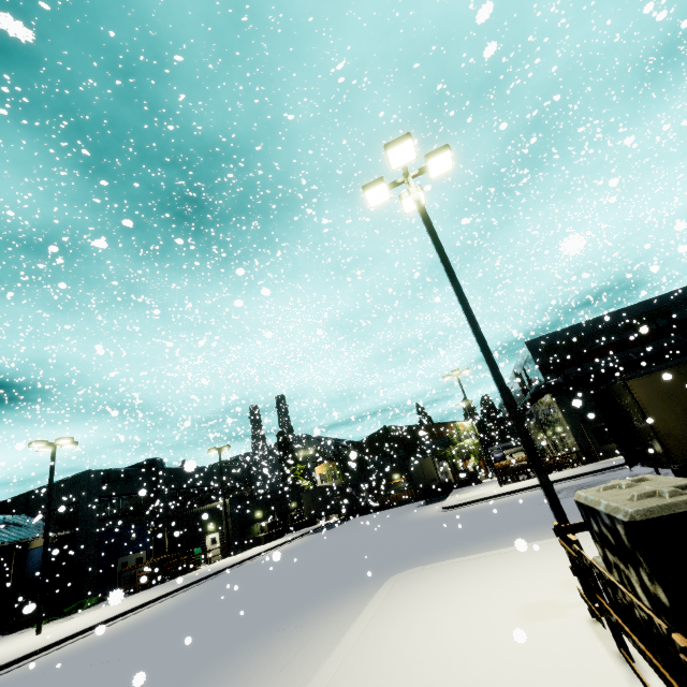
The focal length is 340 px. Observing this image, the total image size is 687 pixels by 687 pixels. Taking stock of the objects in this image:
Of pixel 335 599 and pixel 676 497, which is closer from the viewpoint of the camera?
pixel 676 497

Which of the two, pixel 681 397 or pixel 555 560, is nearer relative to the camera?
pixel 555 560

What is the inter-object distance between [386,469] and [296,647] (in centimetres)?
1000

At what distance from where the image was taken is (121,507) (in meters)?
32.1

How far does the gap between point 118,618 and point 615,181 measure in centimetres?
2549

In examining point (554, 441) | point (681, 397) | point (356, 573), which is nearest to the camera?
point (681, 397)

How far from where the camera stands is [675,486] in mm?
3174

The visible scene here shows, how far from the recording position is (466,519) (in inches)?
736

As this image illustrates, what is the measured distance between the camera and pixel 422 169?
30.1 ft

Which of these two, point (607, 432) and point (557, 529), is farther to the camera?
point (607, 432)

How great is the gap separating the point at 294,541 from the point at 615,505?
114ft

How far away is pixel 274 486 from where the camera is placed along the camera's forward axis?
232 ft

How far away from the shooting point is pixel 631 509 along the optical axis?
9.79 feet

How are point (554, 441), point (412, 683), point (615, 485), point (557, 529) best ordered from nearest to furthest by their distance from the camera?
point (615, 485) < point (412, 683) < point (557, 529) < point (554, 441)

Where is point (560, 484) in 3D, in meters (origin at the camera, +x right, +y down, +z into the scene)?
(13.78, 8.95, 21.78)

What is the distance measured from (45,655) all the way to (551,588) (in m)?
19.3

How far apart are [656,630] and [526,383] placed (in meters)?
40.4

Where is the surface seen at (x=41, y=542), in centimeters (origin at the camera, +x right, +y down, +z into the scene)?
(-2634, 1735, 2994)

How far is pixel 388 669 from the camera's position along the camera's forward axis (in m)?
5.25

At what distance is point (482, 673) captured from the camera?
4.51m

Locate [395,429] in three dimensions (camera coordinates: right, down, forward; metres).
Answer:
(7.64, 12.68, 50.41)

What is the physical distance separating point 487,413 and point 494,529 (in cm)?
6933

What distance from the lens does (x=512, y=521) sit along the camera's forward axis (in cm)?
1488
